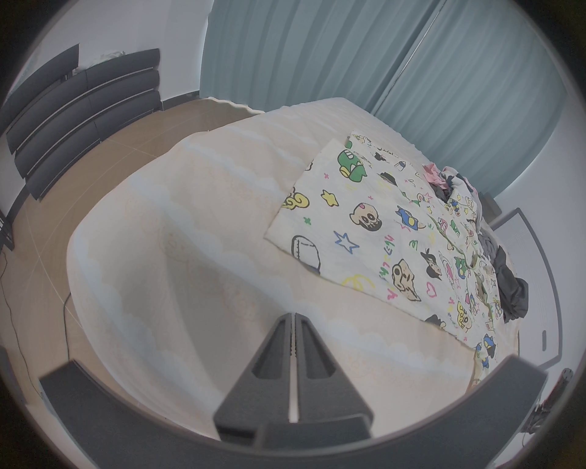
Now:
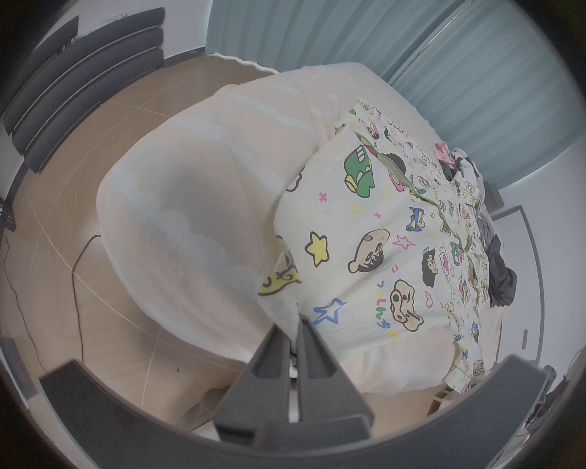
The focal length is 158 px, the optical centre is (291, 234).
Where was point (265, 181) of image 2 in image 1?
[203, 248]
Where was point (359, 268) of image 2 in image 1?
moved
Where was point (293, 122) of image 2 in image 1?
[251, 169]
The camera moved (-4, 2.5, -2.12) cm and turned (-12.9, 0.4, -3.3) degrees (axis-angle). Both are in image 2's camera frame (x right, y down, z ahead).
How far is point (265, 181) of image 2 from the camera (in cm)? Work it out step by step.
Match in image 1: (203, 248)
Lens distortion: too large to triangulate
Estimated depth: about 11.8 cm
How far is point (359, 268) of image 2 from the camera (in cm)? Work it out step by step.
Match in image 1: it moved, so can't triangulate
Estimated depth: about 11.7 cm
